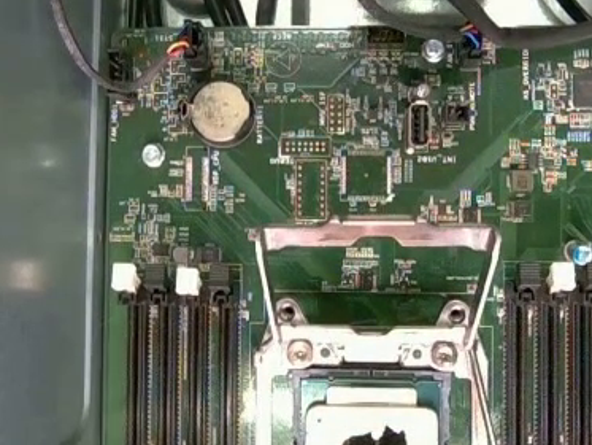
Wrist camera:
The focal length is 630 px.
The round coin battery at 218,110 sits 207 mm from the camera.
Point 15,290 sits 168 mm from the camera.
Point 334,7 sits 224 mm from the camera.
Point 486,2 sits 219 mm from the camera.
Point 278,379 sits 209 mm from the camera.
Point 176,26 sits 232 mm from the camera.
